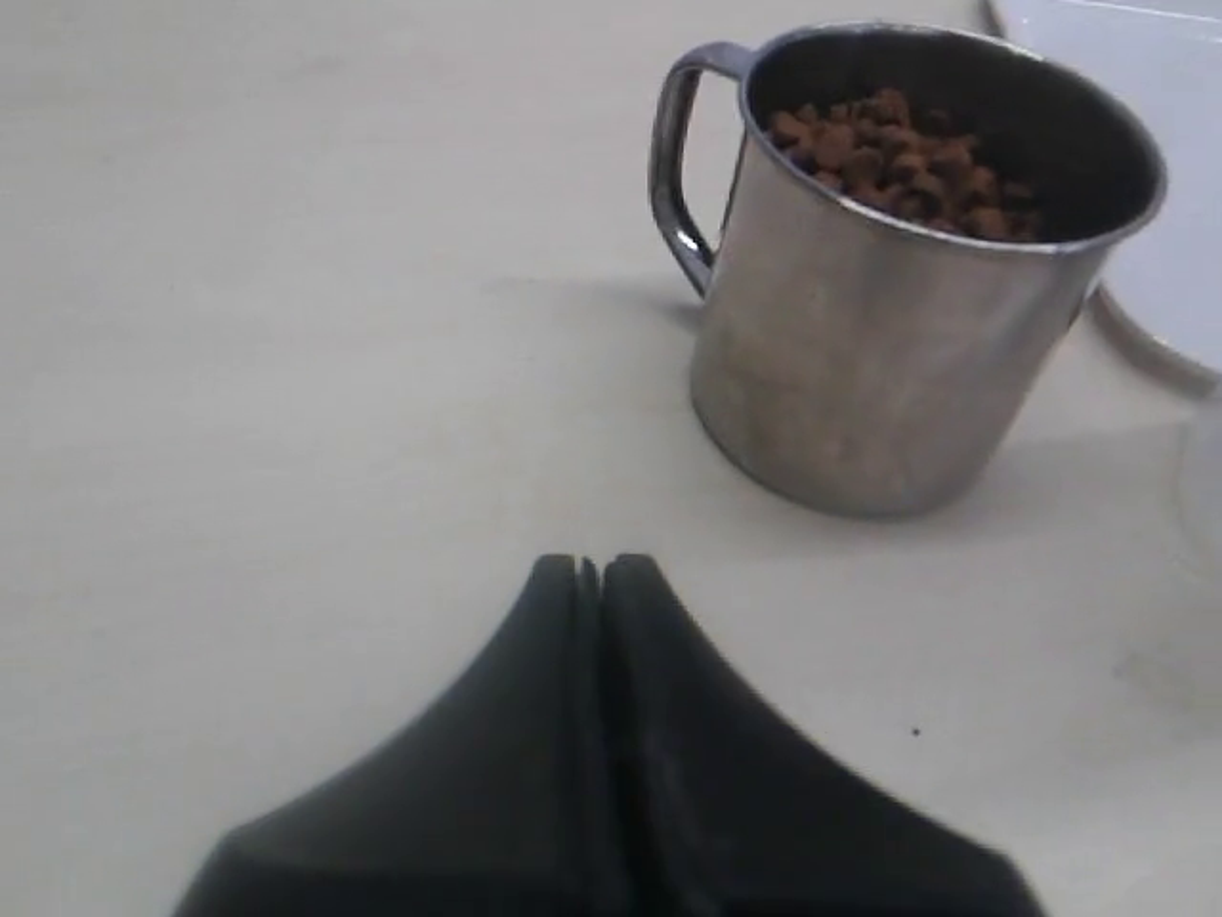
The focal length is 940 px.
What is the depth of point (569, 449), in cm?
22.3
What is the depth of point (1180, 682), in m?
0.194
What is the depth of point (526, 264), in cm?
26.9
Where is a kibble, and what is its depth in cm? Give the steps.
Location: (881, 149)
Edge pixels: (797, 109), (1049, 224)
Span in pixels = √((1049 − 797)² + (224 − 109)²) = 277 px
True span ≈ 6.0 cm
Distance = focal length × true span / span in pixels = 940 × 6.0 / 277 = 20.4 cm
